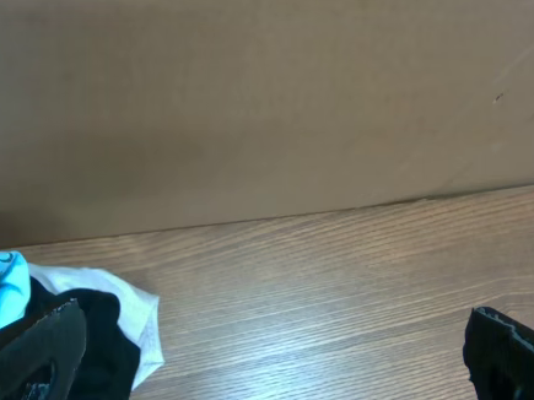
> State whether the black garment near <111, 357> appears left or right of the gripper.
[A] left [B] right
A
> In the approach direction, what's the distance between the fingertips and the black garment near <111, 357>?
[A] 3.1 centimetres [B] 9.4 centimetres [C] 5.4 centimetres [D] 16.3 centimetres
D
